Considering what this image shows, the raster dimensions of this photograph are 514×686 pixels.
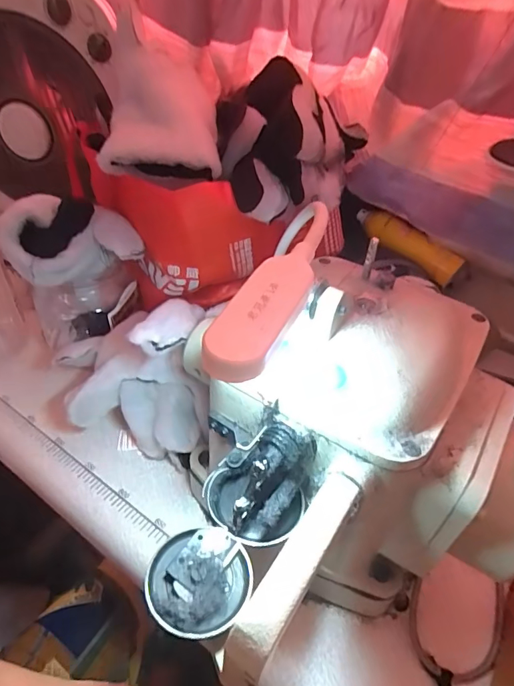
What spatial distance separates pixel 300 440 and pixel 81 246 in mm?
323

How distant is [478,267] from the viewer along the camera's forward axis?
23.16 inches

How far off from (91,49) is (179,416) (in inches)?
20.00

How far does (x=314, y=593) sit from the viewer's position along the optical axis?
363mm

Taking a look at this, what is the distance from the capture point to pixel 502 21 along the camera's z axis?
44.4cm

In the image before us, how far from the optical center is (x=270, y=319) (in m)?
0.184

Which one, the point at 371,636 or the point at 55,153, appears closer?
the point at 371,636

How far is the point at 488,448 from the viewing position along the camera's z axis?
10.38 inches

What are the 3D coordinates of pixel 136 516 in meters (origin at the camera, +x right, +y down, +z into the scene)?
(-0.116, 0.168, 0.409)

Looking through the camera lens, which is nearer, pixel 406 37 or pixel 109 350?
pixel 109 350

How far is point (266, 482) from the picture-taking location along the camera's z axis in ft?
0.882

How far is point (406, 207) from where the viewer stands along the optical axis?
0.564 metres

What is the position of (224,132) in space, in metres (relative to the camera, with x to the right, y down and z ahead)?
(-0.037, -0.236, 0.503)

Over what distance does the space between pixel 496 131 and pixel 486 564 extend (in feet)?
1.453

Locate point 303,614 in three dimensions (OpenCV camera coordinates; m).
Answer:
(0.038, 0.226, 0.354)

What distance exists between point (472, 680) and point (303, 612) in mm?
132

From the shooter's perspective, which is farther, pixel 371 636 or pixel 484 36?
pixel 484 36

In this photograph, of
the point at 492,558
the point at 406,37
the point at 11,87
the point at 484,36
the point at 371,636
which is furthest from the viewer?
the point at 11,87

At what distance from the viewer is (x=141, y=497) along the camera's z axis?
42.6cm

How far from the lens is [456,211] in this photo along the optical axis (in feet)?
1.813

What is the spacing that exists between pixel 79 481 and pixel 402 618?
12.76 inches

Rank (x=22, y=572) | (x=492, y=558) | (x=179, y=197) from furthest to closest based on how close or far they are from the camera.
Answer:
(x=22, y=572), (x=179, y=197), (x=492, y=558)
